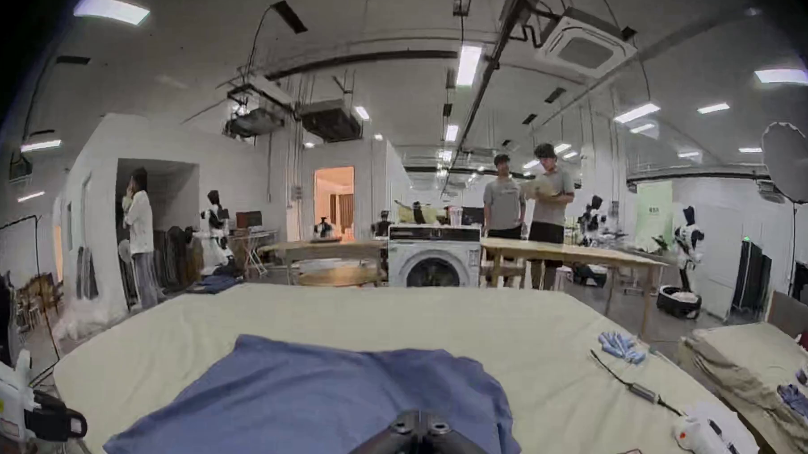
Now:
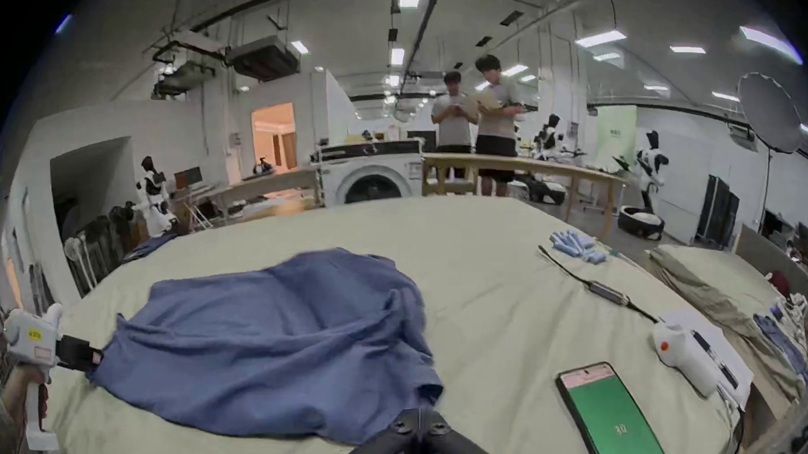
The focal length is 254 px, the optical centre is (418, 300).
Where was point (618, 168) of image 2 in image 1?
[657, 247]
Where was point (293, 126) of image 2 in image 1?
[352, 188]
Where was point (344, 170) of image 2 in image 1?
[409, 251]
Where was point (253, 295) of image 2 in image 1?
[358, 376]
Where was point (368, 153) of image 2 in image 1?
[433, 237]
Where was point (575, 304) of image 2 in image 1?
[618, 404]
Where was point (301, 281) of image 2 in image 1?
[411, 374]
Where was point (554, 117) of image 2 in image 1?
[597, 199]
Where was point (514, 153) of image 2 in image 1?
[562, 239]
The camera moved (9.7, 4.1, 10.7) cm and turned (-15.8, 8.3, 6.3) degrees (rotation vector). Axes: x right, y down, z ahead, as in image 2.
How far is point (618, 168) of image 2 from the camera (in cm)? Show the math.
In image 1: (657, 247)
Lens distortion: too large to triangulate
Depth by eye ~ 306.5 cm
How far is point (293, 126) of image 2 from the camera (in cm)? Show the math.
In image 1: (352, 188)
Lens distortion: too large to triangulate
Depth by eye ~ 476.7 cm
